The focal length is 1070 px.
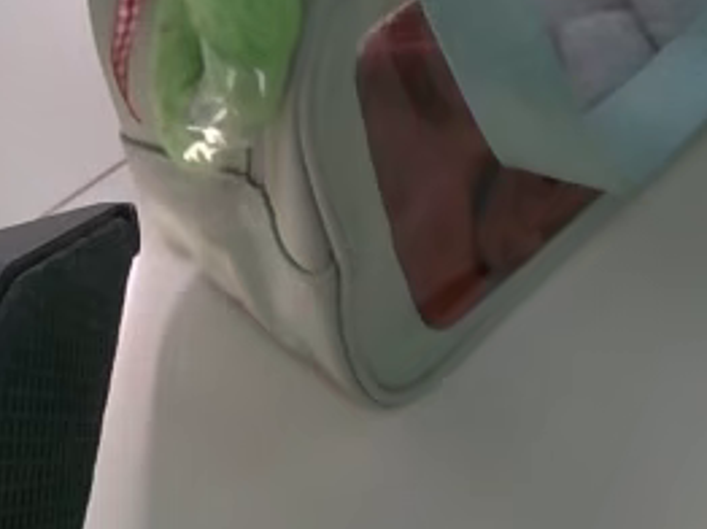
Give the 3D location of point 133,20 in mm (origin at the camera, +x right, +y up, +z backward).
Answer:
(-53, 59, -254)

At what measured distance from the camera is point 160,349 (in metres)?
0.351

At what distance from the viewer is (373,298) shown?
281 millimetres

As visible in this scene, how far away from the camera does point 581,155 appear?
0.898 feet

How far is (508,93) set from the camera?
0.252 meters

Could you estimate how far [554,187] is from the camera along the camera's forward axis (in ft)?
1.095

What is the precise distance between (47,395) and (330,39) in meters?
0.152

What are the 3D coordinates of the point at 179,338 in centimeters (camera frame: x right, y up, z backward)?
(-5.6, -2.3, -35.1)

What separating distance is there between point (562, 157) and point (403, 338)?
2.77 inches

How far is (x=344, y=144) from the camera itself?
0.790ft

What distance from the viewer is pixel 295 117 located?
22.8 cm

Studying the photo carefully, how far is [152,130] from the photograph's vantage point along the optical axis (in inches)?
10.62

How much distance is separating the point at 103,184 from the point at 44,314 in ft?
1.069

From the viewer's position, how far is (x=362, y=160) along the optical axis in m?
0.249

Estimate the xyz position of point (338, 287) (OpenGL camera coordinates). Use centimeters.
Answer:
(-0.3, -0.5, -26.7)

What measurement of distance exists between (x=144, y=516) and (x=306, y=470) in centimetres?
4.8
